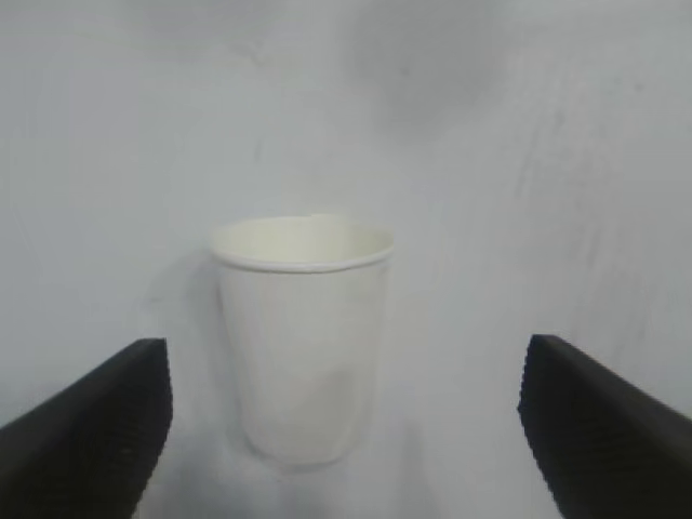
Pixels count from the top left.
camera-to-spot at pixel (611,234) distance: 27 centimetres
Distance (the spot at pixel (518,374), the spot at pixel (616,190)): 10 centimetres
the spot at pixel (51,295) z-depth: 32 centimetres
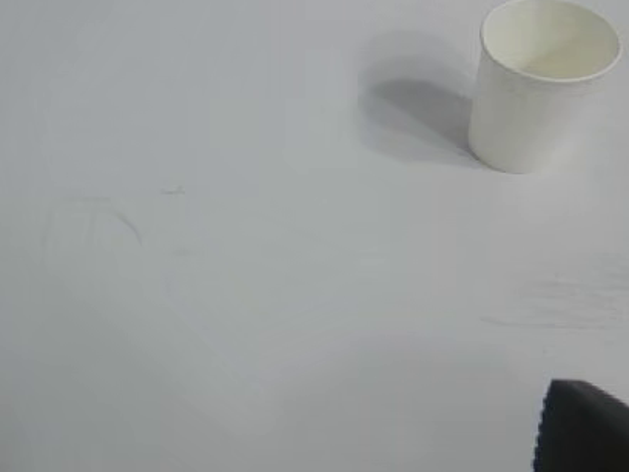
camera-to-spot at pixel (324,367) distance: 41 centimetres
Distance (the spot at pixel (239,457), the spot at pixel (347,230)): 15 centimetres
the spot at pixel (347,230) z-depth: 47 centimetres
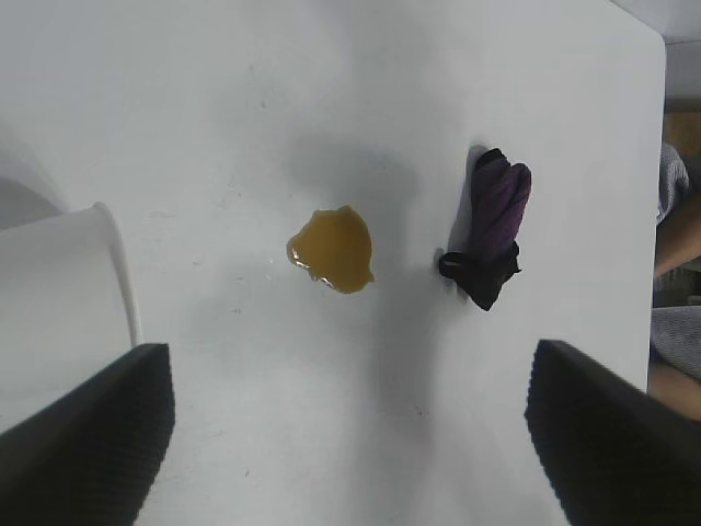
camera-to-spot at pixel (145,433) distance: 11 centimetres
Distance (the spot at pixel (145,433), the spot at pixel (464,191)): 34 centimetres
the spot at pixel (467,438) z-depth: 44 centimetres
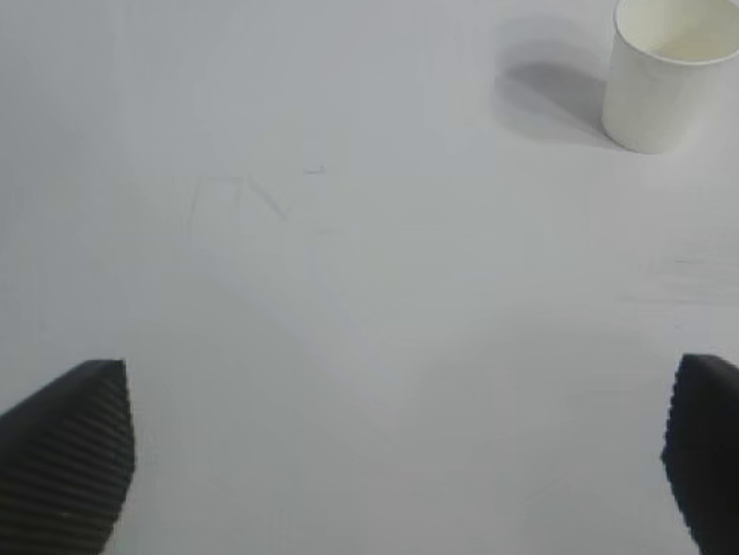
camera-to-spot at pixel (562,341) distance: 41 centimetres
Distance (the spot at pixel (311,221), the spot at pixel (705,275)): 23 centimetres
the spot at pixel (459,281) z-depth: 43 centimetres
